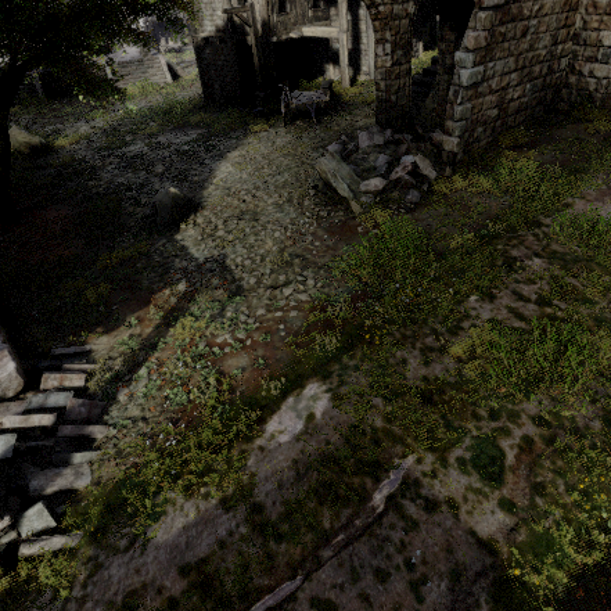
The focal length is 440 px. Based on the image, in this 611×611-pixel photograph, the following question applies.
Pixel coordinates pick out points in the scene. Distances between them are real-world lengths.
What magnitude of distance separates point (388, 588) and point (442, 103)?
14635 millimetres

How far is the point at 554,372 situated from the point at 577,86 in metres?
11.2

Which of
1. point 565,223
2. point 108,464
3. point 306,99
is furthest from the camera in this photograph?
point 306,99

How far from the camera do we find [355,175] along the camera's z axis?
1158cm

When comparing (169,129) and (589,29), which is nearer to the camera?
(589,29)

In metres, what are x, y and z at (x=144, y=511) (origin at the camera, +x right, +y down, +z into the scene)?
(-2.01, 2.59, 6.20)

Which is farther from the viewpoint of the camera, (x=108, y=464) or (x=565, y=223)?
(x=565, y=223)

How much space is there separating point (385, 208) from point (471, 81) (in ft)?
12.6

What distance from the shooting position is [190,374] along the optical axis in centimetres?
795

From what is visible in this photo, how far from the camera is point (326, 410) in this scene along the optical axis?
6.80m

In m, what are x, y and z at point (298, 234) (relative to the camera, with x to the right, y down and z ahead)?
(-0.14, -1.75, 10.68)

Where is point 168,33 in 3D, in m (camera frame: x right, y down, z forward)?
(-15.89, -31.78, 50.70)

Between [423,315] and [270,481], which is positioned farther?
[423,315]

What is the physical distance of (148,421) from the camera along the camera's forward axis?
748cm

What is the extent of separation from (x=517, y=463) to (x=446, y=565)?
5.04ft

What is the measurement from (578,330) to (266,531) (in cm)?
552

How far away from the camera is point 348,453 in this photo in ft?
20.2

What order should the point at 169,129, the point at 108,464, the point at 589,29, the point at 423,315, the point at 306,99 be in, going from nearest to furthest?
the point at 108,464 → the point at 423,315 → the point at 589,29 → the point at 306,99 → the point at 169,129

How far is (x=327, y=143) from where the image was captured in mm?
14951

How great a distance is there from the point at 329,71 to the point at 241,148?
435 inches

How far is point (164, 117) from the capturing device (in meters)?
21.3

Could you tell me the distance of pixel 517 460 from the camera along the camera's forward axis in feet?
18.5

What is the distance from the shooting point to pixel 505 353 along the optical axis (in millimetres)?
6645
